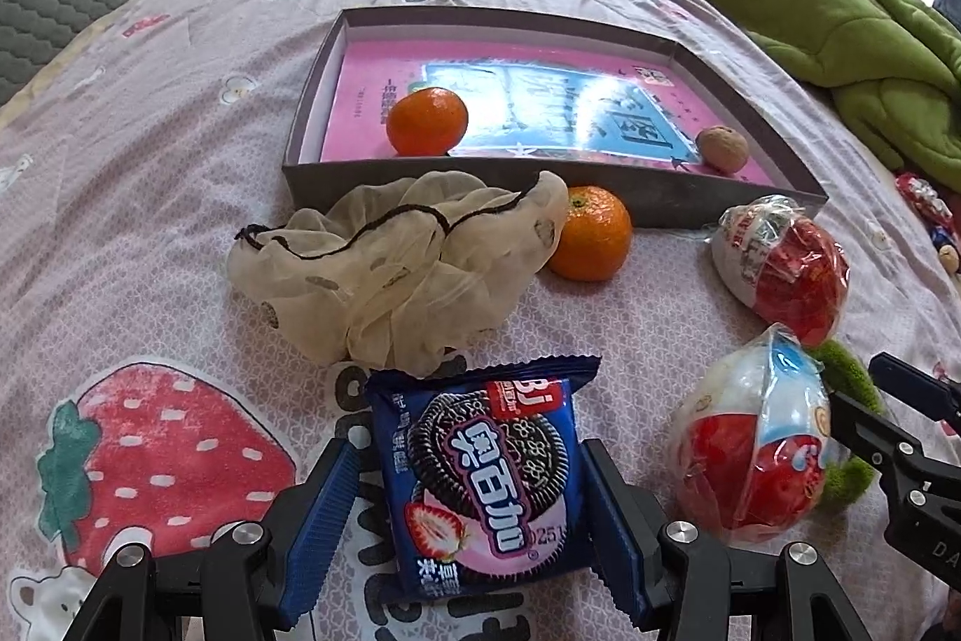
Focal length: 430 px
narrower than 0.03 m, the blue biscuit packet? Yes or no?
No.
What's the camera's distance to the lilac strawberry-print bedspread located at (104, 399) in metres?
0.116
